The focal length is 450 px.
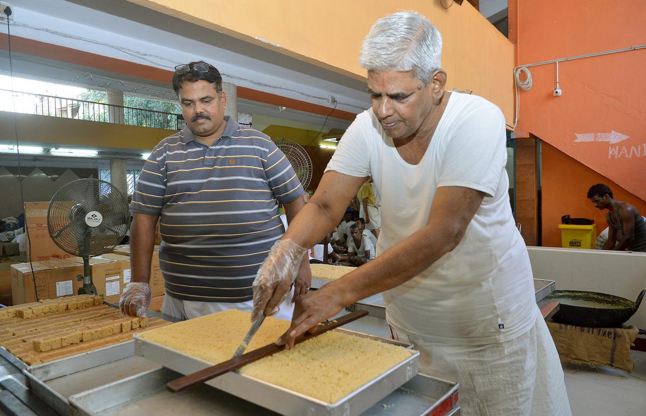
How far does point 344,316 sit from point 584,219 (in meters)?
7.81

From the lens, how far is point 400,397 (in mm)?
1098

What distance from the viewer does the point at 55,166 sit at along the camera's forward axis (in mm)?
18188

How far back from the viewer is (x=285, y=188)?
205cm

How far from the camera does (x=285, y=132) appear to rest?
41.7 ft

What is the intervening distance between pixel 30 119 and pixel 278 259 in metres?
11.2

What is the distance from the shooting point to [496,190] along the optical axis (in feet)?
4.29

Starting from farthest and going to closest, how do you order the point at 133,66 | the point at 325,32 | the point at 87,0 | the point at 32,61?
the point at 32,61, the point at 133,66, the point at 325,32, the point at 87,0

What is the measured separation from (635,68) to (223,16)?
686 centimetres

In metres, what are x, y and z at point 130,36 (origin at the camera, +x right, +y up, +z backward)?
(-1.78, 1.58, -4.13)

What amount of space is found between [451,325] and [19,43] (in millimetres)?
4702

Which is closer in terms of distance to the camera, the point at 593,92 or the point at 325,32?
the point at 325,32

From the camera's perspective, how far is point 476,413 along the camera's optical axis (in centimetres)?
146

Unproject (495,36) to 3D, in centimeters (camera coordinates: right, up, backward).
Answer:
(274, 272, -709)

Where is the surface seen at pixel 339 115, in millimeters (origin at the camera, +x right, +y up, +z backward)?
(388, 2107, -10234)

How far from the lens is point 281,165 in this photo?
206 cm

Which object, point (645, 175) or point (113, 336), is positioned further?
point (645, 175)

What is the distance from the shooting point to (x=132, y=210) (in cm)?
205

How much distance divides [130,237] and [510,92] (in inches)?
293

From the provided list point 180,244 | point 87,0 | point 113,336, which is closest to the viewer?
point 113,336

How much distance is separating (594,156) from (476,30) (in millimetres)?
2920

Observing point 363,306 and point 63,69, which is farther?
point 63,69

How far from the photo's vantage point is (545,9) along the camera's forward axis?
25.2 ft
